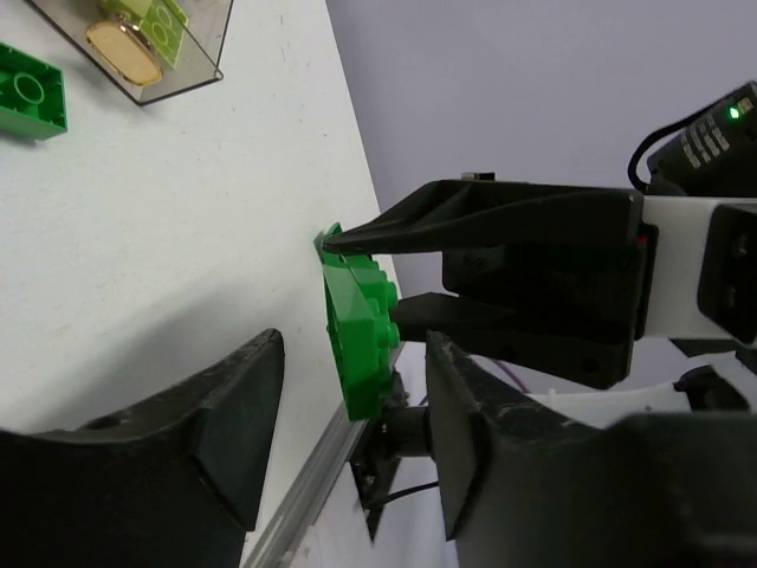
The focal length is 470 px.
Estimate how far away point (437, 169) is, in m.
0.740
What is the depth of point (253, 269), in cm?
39.5
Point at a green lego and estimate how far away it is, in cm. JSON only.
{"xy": [32, 99], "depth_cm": 21.6}
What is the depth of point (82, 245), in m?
0.248
